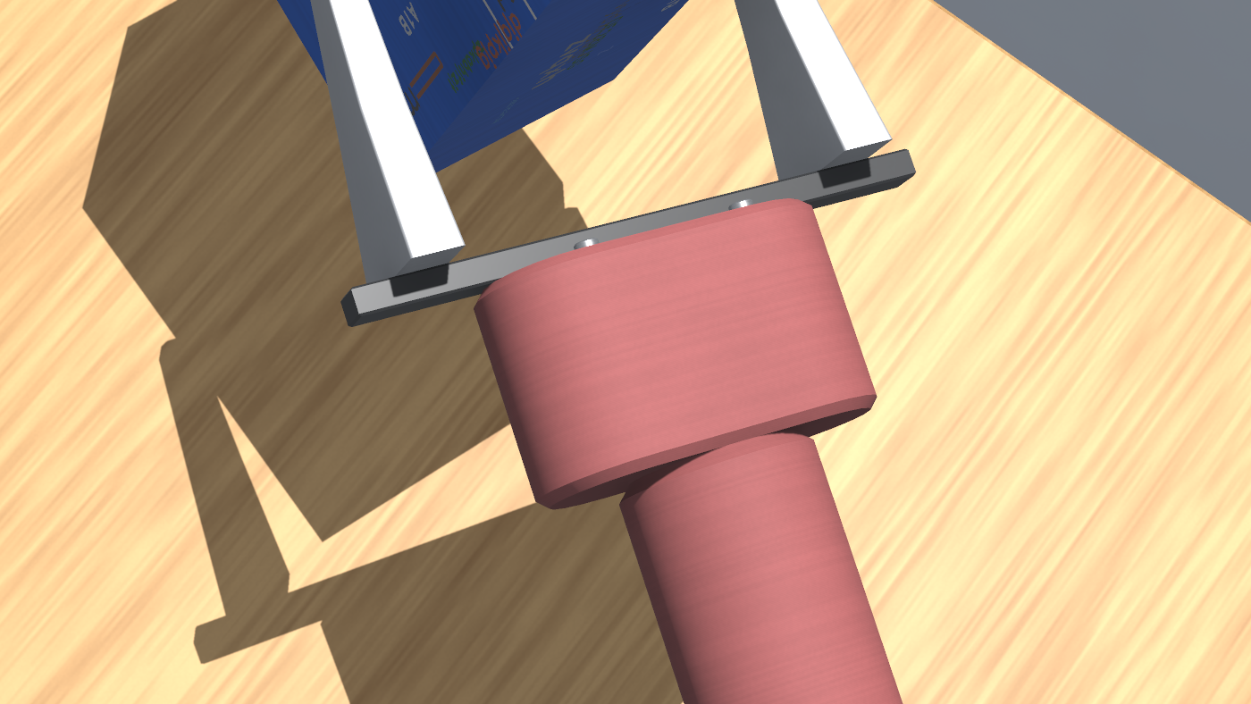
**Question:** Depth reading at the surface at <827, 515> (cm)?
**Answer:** The surface at <827, 515> lies at roughly 53.1 centimetres from the camera.

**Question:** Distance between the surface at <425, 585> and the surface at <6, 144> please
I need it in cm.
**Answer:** The straight-line distance between the surface at <425, 585> and the surface at <6, 144> is 15.2 centimetres.

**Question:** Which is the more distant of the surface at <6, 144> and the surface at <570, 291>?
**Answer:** In terms of distance to the camera, between the surface at <6, 144> and the surface at <570, 291> the larger belongs to the surface at <6, 144>.

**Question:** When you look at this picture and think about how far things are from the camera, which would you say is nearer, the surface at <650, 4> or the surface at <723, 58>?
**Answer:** Comparing the surface at <650, 4> with the surface at <723, 58>, the nearer to the camera is the surface at <650, 4>.

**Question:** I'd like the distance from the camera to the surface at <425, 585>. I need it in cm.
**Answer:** By my estimate, the surface at <425, 585> is 64.7 centimetres from the camera.

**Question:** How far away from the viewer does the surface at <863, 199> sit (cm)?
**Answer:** The photo places the surface at <863, 199> at a depth of 69.3 centimetres.

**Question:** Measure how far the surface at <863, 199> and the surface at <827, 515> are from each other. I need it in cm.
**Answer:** A string stretched from the surface at <863, 199> to the surface at <827, 515> would measure 17.8 centimetres.

